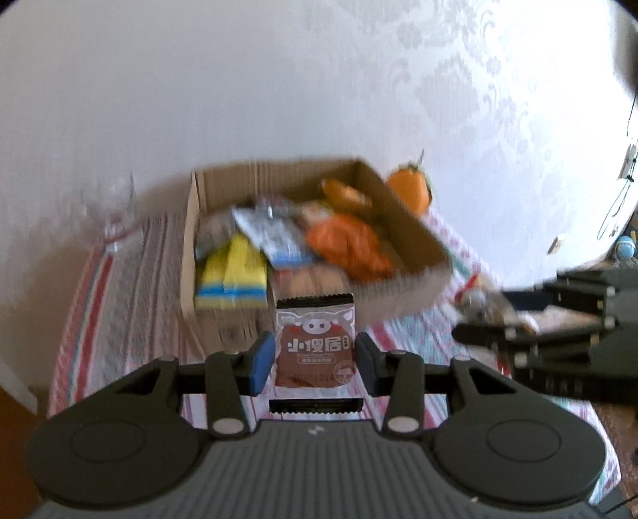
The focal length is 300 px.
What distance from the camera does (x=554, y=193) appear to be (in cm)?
71.0

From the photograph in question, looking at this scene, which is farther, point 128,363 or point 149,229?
point 149,229

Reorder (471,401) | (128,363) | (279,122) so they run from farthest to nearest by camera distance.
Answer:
(279,122), (128,363), (471,401)

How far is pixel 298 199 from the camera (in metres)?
0.445

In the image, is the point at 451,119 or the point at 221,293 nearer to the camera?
the point at 221,293

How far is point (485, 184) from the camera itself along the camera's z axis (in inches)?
23.12

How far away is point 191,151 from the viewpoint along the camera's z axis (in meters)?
0.370

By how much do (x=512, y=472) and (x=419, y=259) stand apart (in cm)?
30.3

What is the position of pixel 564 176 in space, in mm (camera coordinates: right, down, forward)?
(799, -295, 678)

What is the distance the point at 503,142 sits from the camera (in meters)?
0.527

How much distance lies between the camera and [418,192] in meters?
0.419

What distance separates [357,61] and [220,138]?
22.8 centimetres

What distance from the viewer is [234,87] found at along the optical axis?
0.334 m

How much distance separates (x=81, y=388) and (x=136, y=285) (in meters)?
0.145

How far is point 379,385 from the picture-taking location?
0.096 meters

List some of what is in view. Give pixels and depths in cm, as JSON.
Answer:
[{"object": "brown snack packet", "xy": [315, 343], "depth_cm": 15.4}, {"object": "cardboard box", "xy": [398, 295], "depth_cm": 26.0}]

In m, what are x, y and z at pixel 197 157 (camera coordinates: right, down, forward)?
(-0.169, -0.157, 0.380)

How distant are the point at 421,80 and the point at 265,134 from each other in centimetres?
27.2
